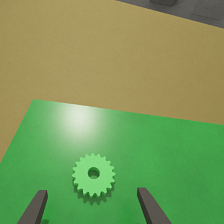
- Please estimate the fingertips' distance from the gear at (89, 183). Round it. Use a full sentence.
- Distance from the claw tips to the gear at (89, 183) is estimated at 0.02 meters.
